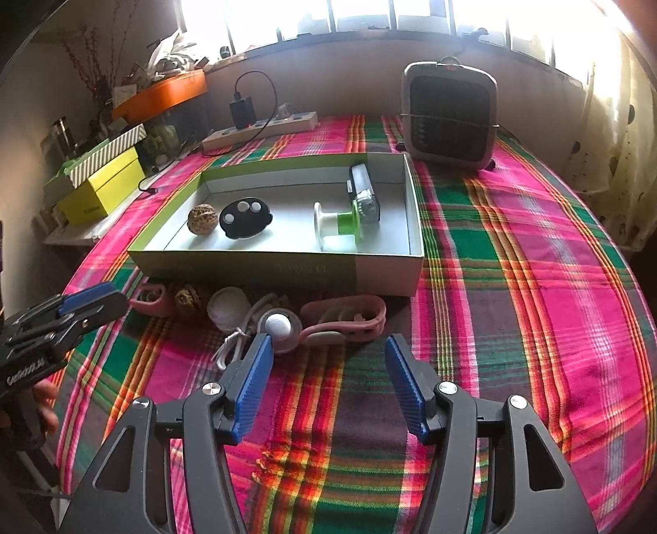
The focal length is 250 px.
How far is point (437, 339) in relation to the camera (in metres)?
0.13

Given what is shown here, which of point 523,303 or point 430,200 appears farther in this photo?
point 430,200

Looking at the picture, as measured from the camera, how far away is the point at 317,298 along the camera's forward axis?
0.540 ft

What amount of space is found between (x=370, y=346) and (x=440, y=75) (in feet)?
0.93

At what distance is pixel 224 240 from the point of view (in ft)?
0.71

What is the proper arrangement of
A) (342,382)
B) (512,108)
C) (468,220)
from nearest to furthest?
(342,382)
(468,220)
(512,108)

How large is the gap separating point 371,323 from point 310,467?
0.08 metres

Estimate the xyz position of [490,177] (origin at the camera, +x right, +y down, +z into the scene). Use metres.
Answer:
(0.204, -0.121, 0.247)

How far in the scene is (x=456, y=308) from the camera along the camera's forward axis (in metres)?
0.14

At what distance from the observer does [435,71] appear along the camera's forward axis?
0.19 metres

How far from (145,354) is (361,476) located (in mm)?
165

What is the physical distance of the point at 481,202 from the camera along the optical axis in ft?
0.70

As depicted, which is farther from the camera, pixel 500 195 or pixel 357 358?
pixel 500 195

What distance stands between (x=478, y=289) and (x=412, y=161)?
206mm

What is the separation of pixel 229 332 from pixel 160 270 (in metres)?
0.10

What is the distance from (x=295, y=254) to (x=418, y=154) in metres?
0.23

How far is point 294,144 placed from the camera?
14.86 inches

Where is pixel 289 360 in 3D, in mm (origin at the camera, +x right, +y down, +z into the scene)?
(-21, 48, 137)

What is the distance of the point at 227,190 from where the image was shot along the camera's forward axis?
0.28 meters

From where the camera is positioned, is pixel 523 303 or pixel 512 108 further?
pixel 512 108

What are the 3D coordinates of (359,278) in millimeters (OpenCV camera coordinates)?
(19, 2, 147)

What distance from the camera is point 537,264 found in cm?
15.4

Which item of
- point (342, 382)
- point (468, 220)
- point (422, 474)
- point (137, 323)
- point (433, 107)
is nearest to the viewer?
point (422, 474)
